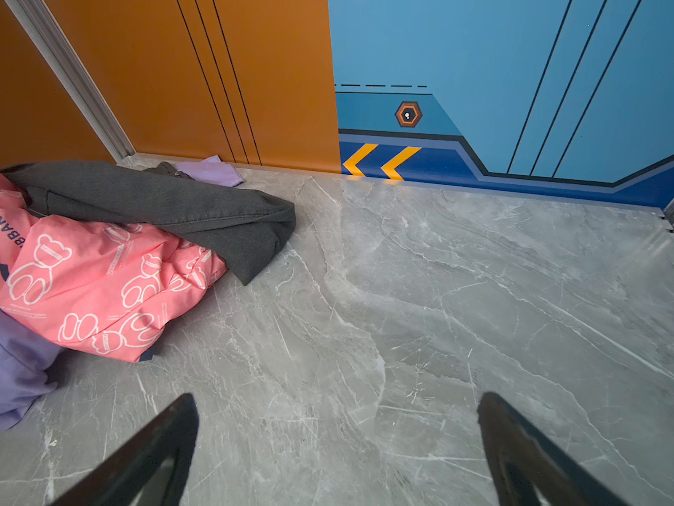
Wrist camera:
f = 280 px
[request] What advance is still needed to bring the fingertips level with the lilac cloth at 3,355 in centimetres?
[reply] Roughly 15.2 cm.
[request] How far should the end effector advance along its axis to be level with the dark charcoal-grey garment at 236,222 in centimetres?
[reply] Roughly 30.7 cm.
[request] Lateral offset, tool tip to the lilac cloth at 3,355 in centimetres?
[reply] 33.9 cm to the left.
[request] What side-to-side motion aligns the claw with the dark charcoal-grey garment at 236,222 in centimetres?
[reply] 13.8 cm to the left.
